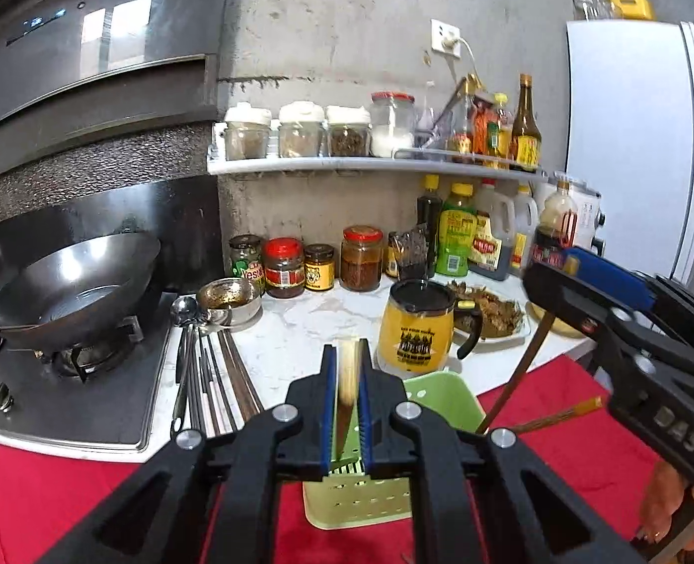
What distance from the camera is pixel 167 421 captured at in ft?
1.05

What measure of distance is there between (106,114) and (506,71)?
982 mm

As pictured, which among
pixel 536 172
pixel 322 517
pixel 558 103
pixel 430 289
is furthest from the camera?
pixel 558 103

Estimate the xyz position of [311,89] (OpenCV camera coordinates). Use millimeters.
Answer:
(-70, -391, 530)

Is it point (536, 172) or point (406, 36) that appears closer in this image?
point (406, 36)

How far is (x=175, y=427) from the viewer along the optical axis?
314 millimetres

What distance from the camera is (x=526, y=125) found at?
0.60 metres

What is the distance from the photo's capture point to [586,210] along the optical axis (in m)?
0.64

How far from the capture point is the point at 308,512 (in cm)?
23.3

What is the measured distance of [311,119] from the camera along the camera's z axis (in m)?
0.46

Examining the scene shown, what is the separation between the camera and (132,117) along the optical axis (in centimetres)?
40.3

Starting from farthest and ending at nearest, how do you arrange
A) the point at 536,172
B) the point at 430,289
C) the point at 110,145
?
the point at 536,172, the point at 110,145, the point at 430,289

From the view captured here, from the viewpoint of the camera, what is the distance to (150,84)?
39.3 cm

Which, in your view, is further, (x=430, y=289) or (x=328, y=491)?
(x=430, y=289)

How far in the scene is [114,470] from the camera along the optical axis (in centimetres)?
22.6

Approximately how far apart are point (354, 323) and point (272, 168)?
310mm

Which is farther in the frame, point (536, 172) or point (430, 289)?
point (536, 172)

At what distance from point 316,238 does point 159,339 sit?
1.292ft

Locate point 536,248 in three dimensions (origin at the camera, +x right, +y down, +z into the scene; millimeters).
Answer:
(490, -85, 678)

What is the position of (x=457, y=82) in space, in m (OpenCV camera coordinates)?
(0.276, -0.493, 0.607)

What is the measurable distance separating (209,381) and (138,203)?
1.303ft

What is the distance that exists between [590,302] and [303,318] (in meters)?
0.52

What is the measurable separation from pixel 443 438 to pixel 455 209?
2.313 ft
